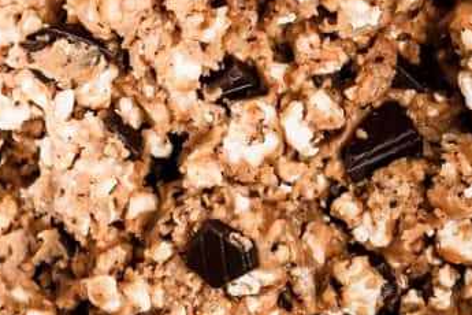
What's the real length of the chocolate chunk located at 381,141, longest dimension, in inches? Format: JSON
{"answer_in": 0.7}
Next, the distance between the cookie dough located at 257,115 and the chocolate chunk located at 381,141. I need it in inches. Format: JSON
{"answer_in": 1.1}
